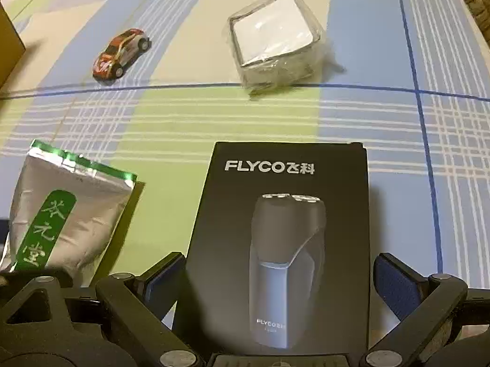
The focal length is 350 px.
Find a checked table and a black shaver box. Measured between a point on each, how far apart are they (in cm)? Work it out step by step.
Checked table: pixel (460, 150), depth ≈ 22.1 cm
Black shaver box: pixel (281, 234), depth ≈ 12.8 cm
Gap in the image plane ≈ 13.0 cm
Depth gap = 22.1 − 12.8 = 9.3 cm
Distance = √(gap in the image plane² + depth gap²) = √(13.0² + 9.3²) = 16.0 cm
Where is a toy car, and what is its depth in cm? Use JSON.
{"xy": [120, 61], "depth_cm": 28.6}
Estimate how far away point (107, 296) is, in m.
0.078
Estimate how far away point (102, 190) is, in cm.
19.9
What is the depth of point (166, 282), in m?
0.111
